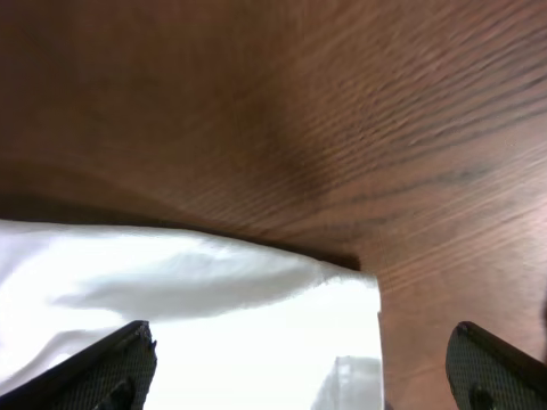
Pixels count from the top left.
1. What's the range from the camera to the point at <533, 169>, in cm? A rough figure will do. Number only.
13
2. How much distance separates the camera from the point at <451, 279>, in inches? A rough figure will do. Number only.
6
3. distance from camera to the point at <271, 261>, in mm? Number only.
157
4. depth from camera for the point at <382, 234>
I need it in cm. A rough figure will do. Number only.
15
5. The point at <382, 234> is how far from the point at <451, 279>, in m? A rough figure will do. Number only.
0.03
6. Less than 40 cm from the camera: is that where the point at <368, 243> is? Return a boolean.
True
